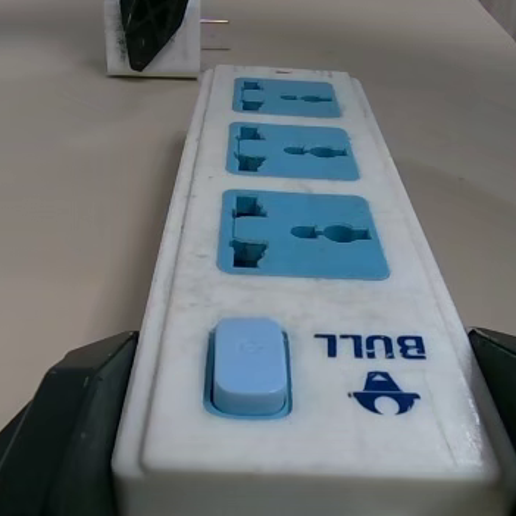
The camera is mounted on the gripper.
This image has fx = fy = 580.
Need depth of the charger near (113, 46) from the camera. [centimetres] ~25.1 cm.
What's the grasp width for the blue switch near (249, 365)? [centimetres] ~1.2 cm.
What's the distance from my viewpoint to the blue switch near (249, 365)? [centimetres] ~8.4 cm.
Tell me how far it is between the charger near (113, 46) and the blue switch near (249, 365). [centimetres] ~21.5 cm.
